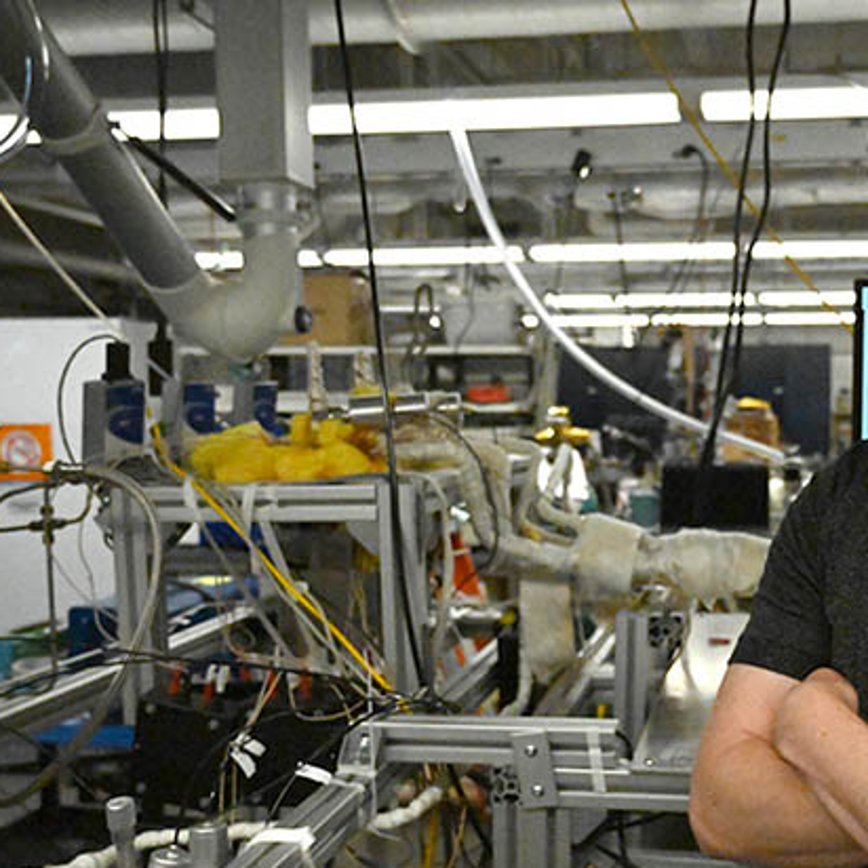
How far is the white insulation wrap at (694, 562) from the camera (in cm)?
177.1
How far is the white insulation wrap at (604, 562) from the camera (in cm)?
175.0
